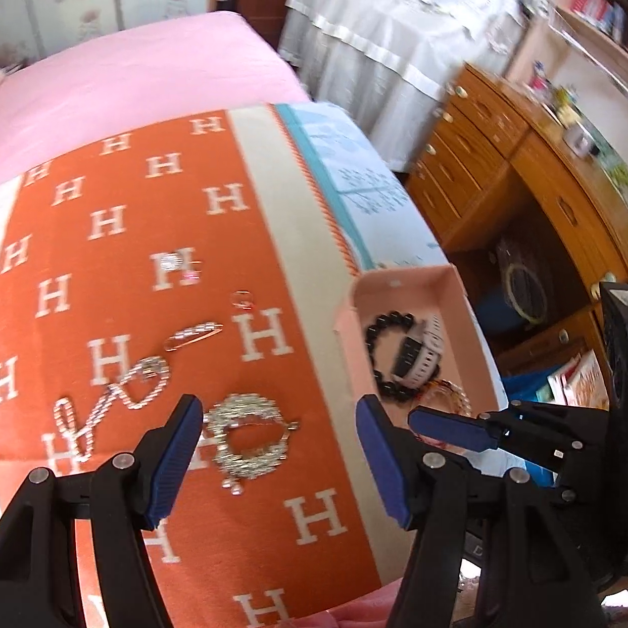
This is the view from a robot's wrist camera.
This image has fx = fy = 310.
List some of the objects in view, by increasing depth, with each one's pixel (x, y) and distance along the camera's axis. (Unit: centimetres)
1. silver bracelet: [236, 411], 25.2 cm
2. black bead bracelet: [387, 389], 26.5 cm
3. silver bracelet: [150, 367], 26.8 cm
4. silver hair clip: [203, 331], 28.6 cm
5. small ring: [240, 299], 30.3 cm
6. small ring: [191, 274], 31.0 cm
7. small ring: [170, 262], 31.3 cm

